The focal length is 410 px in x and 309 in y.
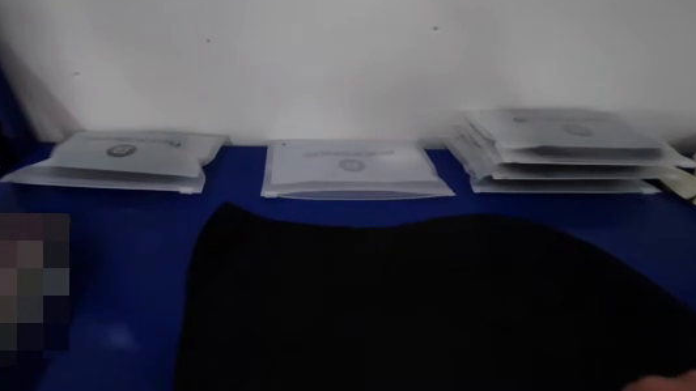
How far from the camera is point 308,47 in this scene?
0.421m

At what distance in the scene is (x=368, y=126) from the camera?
52.2 centimetres

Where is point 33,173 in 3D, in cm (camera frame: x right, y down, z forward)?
(-32.6, -2.7, 40.7)

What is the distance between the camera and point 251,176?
452 millimetres

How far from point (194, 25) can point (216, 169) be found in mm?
210

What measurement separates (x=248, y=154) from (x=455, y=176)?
244mm

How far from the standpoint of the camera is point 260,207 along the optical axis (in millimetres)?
405

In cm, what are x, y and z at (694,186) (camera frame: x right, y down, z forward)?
(37.8, -1.8, 49.7)

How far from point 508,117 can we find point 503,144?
2.78 inches

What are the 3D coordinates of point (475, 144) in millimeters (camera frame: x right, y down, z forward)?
(150, -81, 498)

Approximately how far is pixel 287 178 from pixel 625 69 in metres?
0.455

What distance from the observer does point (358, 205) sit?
42.4cm

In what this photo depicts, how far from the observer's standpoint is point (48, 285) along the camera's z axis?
346 millimetres

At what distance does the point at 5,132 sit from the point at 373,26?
0.481m

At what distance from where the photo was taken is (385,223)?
1.319 ft

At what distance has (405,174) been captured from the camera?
0.478 m

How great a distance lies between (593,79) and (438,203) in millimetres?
302

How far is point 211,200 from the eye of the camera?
0.412 m
